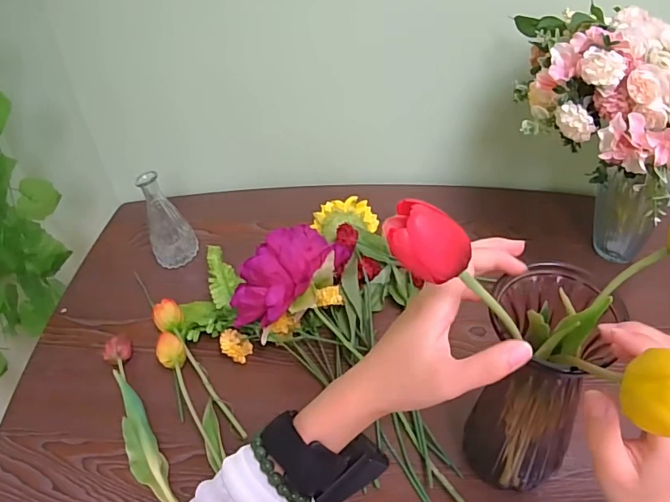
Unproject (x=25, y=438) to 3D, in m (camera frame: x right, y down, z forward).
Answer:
(-0.421, 0.217, 0.533)

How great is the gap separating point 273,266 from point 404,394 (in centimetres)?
27.8

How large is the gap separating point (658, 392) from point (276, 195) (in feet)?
2.281

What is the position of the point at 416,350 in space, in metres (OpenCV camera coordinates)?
(0.049, 0.059, 0.289)

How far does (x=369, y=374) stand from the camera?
0.300m

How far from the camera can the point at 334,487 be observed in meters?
0.321

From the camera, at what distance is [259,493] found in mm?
285

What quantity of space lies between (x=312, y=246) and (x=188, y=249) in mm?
249

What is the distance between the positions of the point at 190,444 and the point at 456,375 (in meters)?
0.350

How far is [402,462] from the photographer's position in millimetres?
444

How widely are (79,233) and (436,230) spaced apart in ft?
3.001

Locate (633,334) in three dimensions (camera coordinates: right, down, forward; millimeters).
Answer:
(154, 37, 223)

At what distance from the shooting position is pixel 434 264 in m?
0.248

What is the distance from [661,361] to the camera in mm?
169

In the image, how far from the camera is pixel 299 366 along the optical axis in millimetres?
546

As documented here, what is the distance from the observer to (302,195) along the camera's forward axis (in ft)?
2.618

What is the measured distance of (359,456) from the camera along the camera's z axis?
12.90 inches
